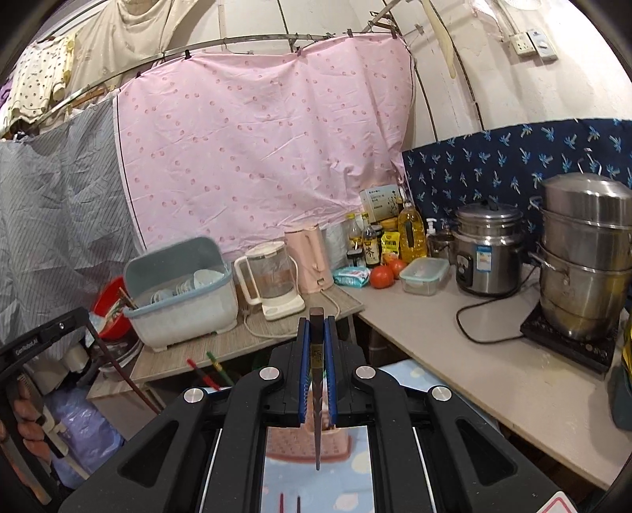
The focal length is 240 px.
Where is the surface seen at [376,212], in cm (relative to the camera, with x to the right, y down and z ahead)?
(28.7, -26.0, 116.9)

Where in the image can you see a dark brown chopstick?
(316, 418)

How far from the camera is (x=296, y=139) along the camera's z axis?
0.96 m

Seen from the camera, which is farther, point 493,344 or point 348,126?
point 348,126

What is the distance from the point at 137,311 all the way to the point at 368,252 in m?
0.94

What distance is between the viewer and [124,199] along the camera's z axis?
2.409 ft

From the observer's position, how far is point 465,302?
656 mm

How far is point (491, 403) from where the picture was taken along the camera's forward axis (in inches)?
12.44

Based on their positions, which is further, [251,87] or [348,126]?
[348,126]

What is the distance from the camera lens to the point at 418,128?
1071mm

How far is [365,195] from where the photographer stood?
46.00 inches

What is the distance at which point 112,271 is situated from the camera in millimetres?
810

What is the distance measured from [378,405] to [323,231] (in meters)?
1.08

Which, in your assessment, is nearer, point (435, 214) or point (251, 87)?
point (251, 87)

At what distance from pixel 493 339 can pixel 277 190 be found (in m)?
0.93

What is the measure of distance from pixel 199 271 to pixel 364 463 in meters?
0.81

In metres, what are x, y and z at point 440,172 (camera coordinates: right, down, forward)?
(0.561, -0.427, 0.964)

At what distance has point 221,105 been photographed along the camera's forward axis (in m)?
0.79
